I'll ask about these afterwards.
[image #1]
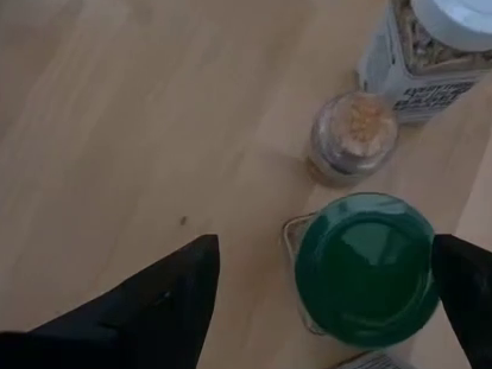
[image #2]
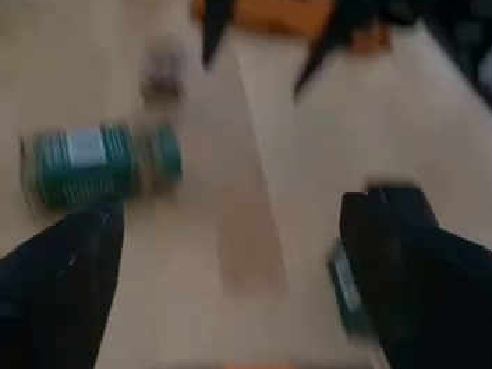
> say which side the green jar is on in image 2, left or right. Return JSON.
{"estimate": "left"}
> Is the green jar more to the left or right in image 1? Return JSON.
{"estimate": "right"}
